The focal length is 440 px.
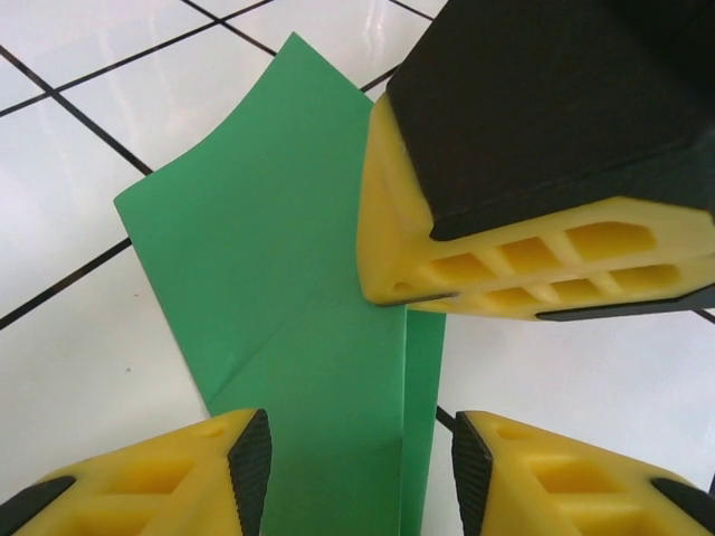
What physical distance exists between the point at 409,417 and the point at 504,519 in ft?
0.233

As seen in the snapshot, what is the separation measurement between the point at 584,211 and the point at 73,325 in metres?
0.152

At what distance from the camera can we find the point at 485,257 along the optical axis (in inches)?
2.81

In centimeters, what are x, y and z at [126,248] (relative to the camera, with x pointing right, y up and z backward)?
(-8.4, 0.8, -16.2)

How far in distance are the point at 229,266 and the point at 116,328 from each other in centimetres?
4.1

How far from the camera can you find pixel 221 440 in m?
0.076

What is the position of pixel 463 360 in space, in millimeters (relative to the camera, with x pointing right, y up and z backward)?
(36, -30, -147)

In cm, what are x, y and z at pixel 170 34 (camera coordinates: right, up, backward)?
(-10.2, 13.1, -24.2)

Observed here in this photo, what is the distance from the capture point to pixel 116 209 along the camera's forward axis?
171 mm

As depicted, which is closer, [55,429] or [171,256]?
[55,429]

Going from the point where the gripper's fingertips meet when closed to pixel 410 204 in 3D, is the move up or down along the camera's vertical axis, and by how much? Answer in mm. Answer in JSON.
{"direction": "up", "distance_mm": 44}

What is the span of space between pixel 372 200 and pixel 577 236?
0.037 metres

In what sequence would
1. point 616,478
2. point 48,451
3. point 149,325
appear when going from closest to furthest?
1. point 616,478
2. point 48,451
3. point 149,325

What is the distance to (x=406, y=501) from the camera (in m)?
0.122

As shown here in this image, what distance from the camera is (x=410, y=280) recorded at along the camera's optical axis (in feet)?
0.272

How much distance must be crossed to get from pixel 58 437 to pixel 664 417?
18.5cm

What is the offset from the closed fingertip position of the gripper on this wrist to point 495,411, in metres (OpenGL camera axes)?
(0.043, -0.010, -0.045)

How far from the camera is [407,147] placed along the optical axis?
0.073 m

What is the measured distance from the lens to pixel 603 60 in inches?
2.04

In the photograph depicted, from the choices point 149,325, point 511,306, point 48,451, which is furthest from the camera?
point 149,325

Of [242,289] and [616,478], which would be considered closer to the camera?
[616,478]

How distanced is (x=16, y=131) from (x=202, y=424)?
0.185 meters

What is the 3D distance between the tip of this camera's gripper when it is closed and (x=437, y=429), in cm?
4.9

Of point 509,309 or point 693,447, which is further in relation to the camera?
point 693,447

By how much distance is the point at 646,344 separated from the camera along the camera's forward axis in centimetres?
15.6

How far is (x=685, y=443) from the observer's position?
0.137 m

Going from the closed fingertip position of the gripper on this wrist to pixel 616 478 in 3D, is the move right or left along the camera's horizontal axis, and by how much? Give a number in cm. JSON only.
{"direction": "right", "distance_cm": 3.6}
